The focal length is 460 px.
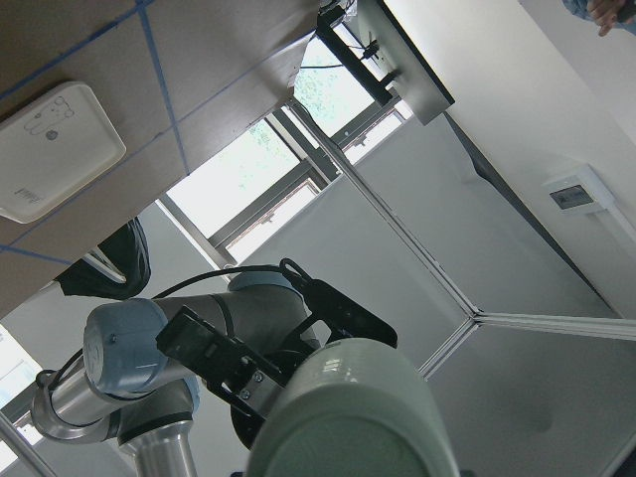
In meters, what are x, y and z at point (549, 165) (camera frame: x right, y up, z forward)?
(1.242, 0.404, 2.478)

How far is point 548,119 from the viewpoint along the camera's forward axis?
2.275m

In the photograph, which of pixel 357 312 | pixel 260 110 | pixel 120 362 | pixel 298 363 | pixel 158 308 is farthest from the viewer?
pixel 260 110

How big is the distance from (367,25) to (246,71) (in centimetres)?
31.9

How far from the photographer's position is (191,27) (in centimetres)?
69.4

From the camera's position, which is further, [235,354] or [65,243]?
[65,243]

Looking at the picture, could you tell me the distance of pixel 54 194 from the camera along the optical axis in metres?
0.819

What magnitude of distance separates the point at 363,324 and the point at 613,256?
2709 millimetres

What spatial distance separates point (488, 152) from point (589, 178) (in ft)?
2.251

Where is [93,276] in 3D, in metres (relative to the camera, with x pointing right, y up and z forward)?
(-0.923, -0.149, 1.901)

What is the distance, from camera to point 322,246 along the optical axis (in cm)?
262.7

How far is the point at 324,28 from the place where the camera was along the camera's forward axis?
1164 mm

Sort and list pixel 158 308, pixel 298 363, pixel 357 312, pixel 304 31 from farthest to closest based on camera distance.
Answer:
pixel 304 31, pixel 158 308, pixel 357 312, pixel 298 363

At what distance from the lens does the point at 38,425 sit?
562mm

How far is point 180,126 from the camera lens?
3.237ft

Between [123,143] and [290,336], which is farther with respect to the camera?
[123,143]

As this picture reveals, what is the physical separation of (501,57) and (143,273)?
1.972 metres

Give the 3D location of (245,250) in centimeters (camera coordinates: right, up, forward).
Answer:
(-42.2, -6.1, 270.0)

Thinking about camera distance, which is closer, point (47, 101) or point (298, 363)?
point (298, 363)

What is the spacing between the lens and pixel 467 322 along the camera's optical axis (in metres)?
1.402

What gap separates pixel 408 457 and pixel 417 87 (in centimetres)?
107.2

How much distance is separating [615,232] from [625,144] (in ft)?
1.900

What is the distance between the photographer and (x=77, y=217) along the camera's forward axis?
1.002 m
